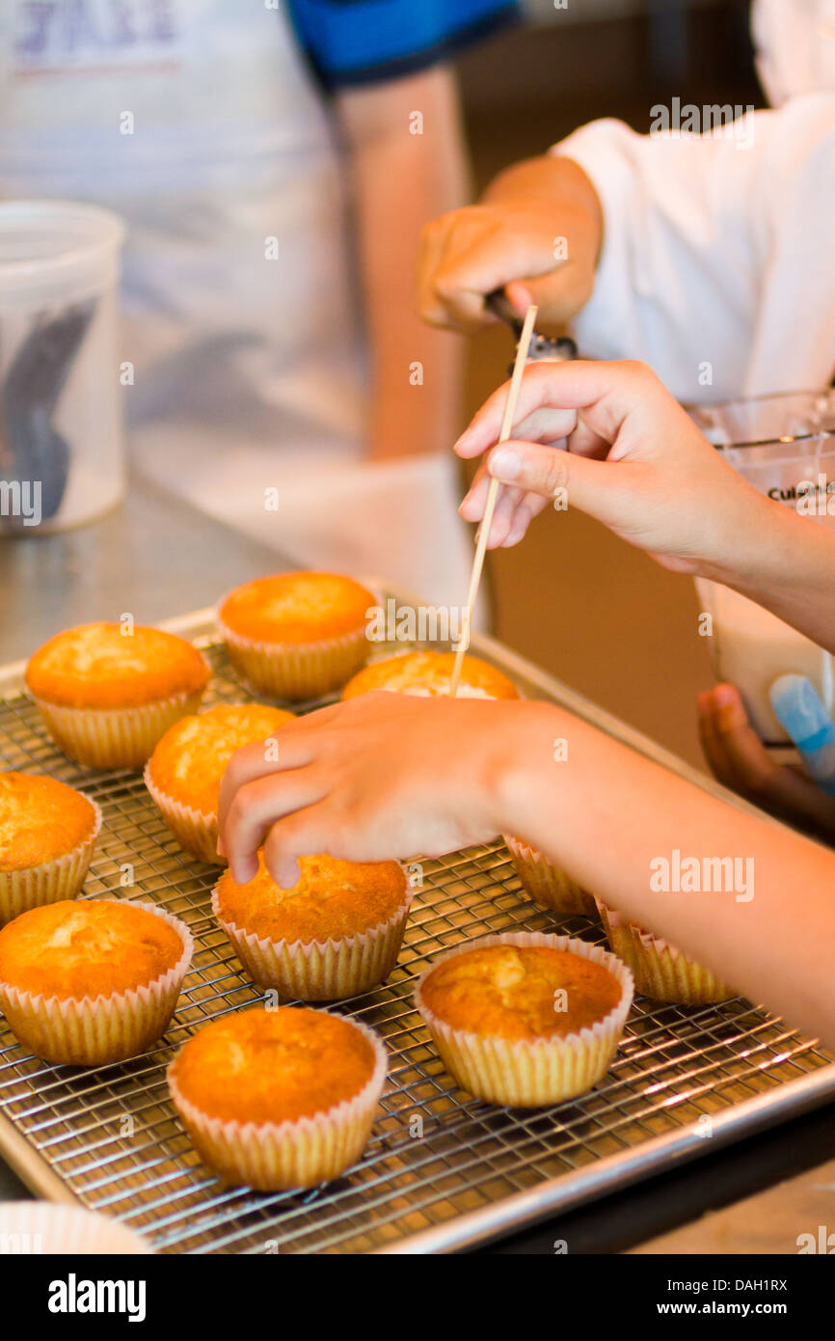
Distance of the cupcake located at (525, 1015) from the lens, in mm? A rough figure will do. Answer in a sentence.
=> It's roughly 744 mm from the lens.
The white paper cupcake liner located at (529, 1058) or pixel (627, 648): which one is nearer the camera? Tell me briefly.
=> The white paper cupcake liner located at (529, 1058).
the depth at the golden brown cupcake located at (278, 1094), in mm? A rough figure will do. Answer in a sentence.
=> I'd estimate 712 mm.
Which is closer to where the photo was taken from, pixel (47, 760) or the wooden skewer? Answer in a sentence.
=> I'd say the wooden skewer.
What's the distance to pixel (762, 219) from the camera position, in mm? A rough figure will do. Answer in a sentence.
=> It's about 1111 mm away.
How far does the camera sit from pixel (610, 646), in mm? A rough figure will do. Answer in a sentence.
=> That's 1125 mm.
Kindly provide the distance between the cupcake located at (525, 1015) and the golden brown cupcake located at (278, 1094). Report lengths in mm. A rough figure will do. Tell me briefly.
=> approx 90 mm
